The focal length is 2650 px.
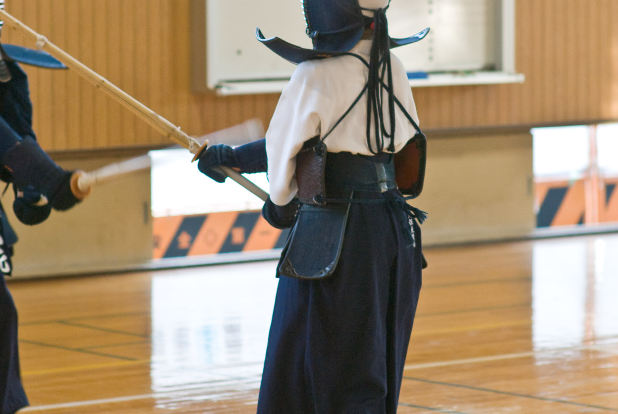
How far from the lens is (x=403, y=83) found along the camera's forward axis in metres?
6.92

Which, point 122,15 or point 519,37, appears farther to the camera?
point 519,37

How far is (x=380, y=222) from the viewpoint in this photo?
6.75m

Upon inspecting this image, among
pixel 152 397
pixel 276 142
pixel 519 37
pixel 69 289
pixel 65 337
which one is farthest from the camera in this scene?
pixel 519 37

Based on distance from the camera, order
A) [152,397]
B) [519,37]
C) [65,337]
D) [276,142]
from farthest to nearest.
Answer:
1. [519,37]
2. [65,337]
3. [152,397]
4. [276,142]

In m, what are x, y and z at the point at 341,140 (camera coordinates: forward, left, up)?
(6.67, -0.08, 0.17)

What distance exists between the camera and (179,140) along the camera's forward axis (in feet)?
25.1

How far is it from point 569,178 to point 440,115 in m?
2.38

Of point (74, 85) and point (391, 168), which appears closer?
point (391, 168)

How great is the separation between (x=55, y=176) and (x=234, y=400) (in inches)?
96.9

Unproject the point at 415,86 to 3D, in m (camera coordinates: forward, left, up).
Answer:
(18.52, -0.74, 0.84)

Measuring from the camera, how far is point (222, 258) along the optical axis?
1779cm

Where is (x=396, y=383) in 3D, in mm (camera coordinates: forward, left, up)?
(6887, -228, -458)

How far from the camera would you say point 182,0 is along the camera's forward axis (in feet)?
55.3

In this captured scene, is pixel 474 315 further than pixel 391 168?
Yes

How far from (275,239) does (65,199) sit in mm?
11112

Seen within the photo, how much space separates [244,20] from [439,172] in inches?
101

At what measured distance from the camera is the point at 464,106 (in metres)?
19.0

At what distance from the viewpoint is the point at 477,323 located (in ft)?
43.4

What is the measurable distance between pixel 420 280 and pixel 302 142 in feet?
2.05

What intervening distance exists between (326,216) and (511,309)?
7.37 meters

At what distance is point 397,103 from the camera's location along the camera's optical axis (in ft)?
22.6

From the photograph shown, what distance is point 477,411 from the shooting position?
944 cm
